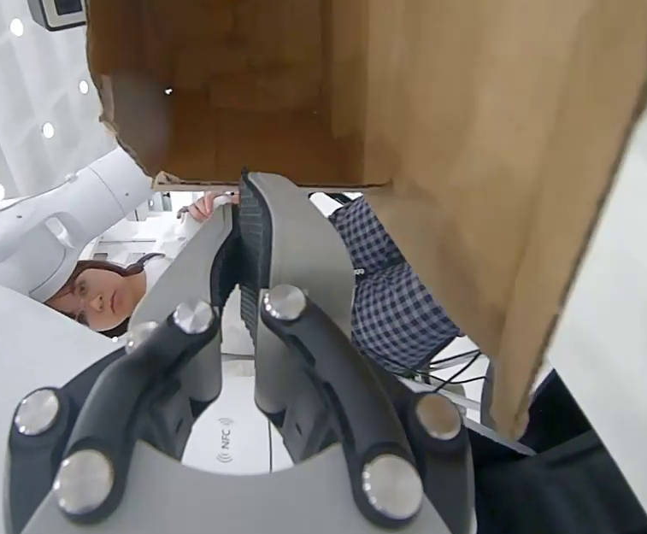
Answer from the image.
- range the surface at (333, 452) to the surface at (93, 349): 0.373 metres
- range the surface at (363, 437) to the surface at (634, 378): 0.255 metres
- range the surface at (48, 149) to the surface at (560, 478): 6.404 metres
- sensor-to-surface at (560, 478) distance: 0.648 metres
- the surface at (48, 149) depth estimate: 5.072 metres
- depth order the surface at (365, 419) vs the surface at (634, 378) - farther: the surface at (634, 378)
- the surface at (333, 452) depth: 0.069 metres
- the surface at (363, 437) observed depth: 0.068 metres
